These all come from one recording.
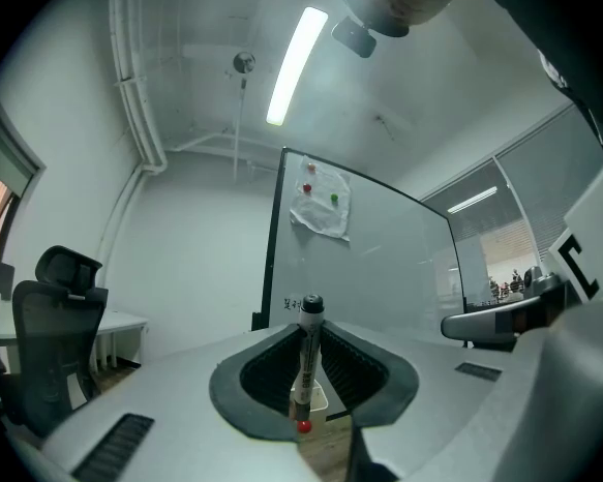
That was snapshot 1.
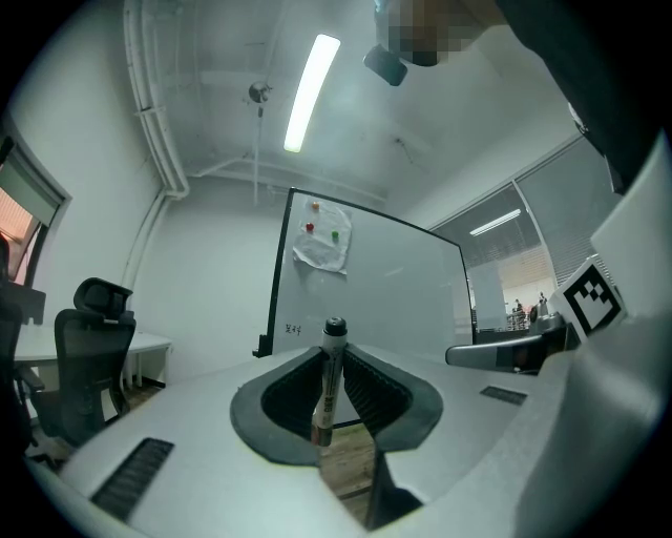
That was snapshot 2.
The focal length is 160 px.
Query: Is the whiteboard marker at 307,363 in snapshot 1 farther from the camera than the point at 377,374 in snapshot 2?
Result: Yes.
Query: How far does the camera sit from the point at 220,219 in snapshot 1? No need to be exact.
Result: 210 cm.
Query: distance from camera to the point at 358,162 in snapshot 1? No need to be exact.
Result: 273 cm.
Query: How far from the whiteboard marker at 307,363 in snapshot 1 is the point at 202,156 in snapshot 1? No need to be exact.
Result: 322 cm.
